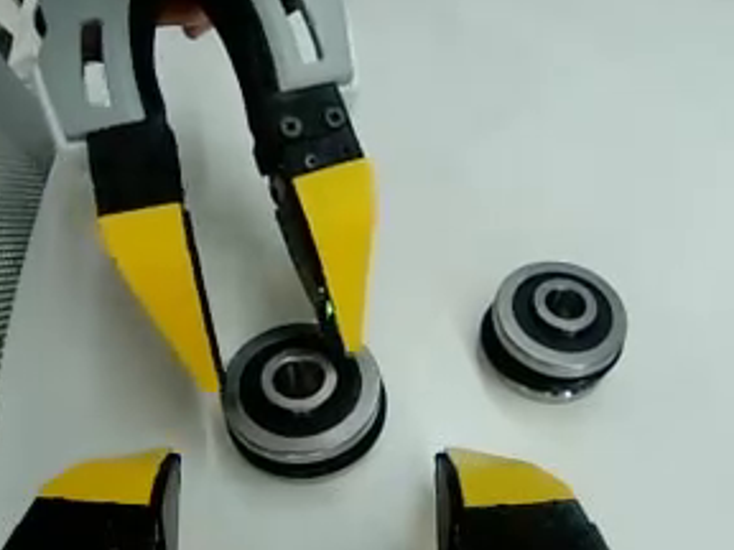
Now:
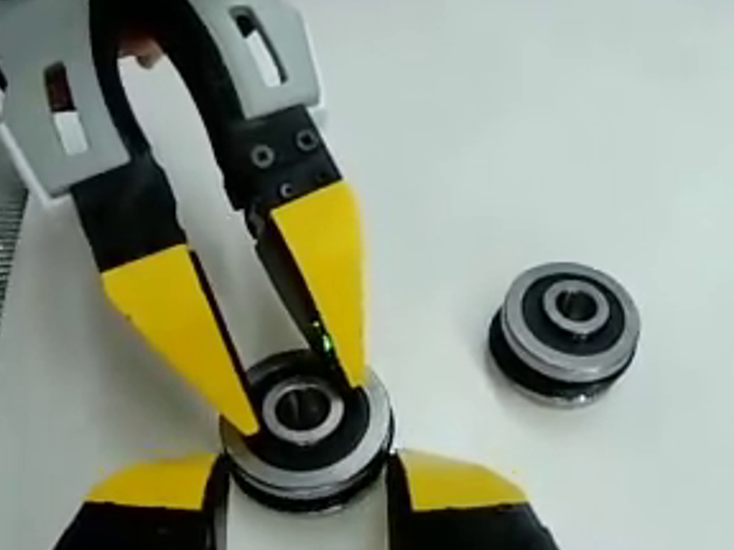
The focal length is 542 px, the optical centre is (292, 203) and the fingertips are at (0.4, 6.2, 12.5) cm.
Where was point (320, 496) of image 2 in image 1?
[310, 461]
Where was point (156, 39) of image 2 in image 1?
[205, 10]
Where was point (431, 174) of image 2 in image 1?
[442, 165]
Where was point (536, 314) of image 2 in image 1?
[526, 310]
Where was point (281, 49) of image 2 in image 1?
[320, 29]
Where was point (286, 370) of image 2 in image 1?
[286, 342]
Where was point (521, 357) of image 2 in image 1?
[509, 351]
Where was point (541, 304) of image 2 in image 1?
[531, 300]
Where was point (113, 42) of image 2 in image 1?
[155, 7]
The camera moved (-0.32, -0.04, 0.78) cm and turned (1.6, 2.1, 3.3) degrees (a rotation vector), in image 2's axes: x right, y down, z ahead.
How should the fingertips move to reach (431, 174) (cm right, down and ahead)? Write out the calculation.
Match in image 1: (442, 165)
Lens distortion: small
With the camera's turn undone = (442, 165) rotated by (-1.6, -2.1, -3.3) degrees = (419, 173)
Disparity in x = 419 - 431 = -12 px
Pixels from centre = 419 - 292 = 127 px
Depth = (focal length × move right - pixels from centre × move ahead) / disparity = (542 × (-0.32) - 127 × 0.78) / (-12) = (-173.44 - 99.06) / (-12) = -272.5 / (-12) = 22.7 cm
Right of the camera ≈ 6.0 cm
Down from the camera ≈ -1.3 cm
From the fingertips = (right, down, depth) - fingertips = (6.0, -1.3, 22.7) - (0.4, 6.2, 12.5) = (5.6, -7.5, 10.2) cm
Is that point where the fingertips would close? no
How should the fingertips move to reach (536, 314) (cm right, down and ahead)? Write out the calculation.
Match in image 1: (526, 310)
Lens distortion: significant, but it mostly cancels in the depth
With the camera's turn undone = (526, 310) rotated by (-1.6, -2.1, -3.3) degrees = (510, 311)
Disparity in x = 510 - 536 = -26 px
Pixels from centre = 510 - 292 = 218 px
Depth = (focal length × move right - pixels from centre × move ahead) / disparity = (542 × (-0.32) - 218 × 0.78) / (-26) = (-173.44 - 170.04) / (-26) = -343.48 / (-26) = 13.2 cm
Right of the camera ≈ 6.5 cm
Down from the camera ≈ 3.0 cm
From the fingertips = (right, down, depth) - fingertips = (6.5, 3.0, 13.2) - (0.4, 6.2, 12.5) = (6.1, -3.2, 0.7) cm
Is that point where the fingertips would close? no
